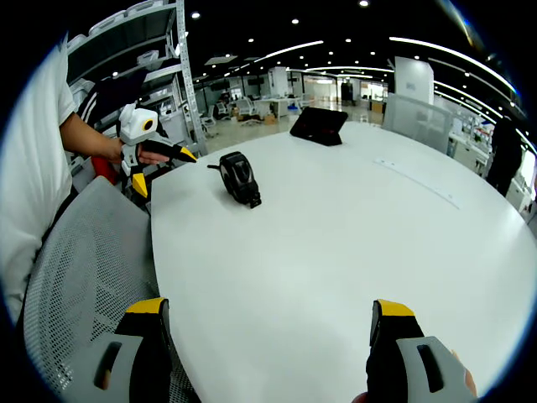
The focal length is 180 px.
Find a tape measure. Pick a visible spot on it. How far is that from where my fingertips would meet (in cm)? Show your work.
Where the fingertips would meet: pixel (276, 294), depth ≈ 12.5 cm
Tape measure: pixel (240, 178), depth ≈ 30.1 cm
Ahead = object depth - fingertip depth = 30.1 - 12.5 = 17.6 cm
Right of the fingertips ≈ -5.8 cm
Down from the fingertips ≈ -12.2 cm
Distance = √(ahead² + right² + down²) = √(17.6² + (-5.8)² + (-12.2)²) = 22.2 cm
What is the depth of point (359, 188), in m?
0.323
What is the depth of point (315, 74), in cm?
448.9
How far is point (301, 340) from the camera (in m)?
0.138
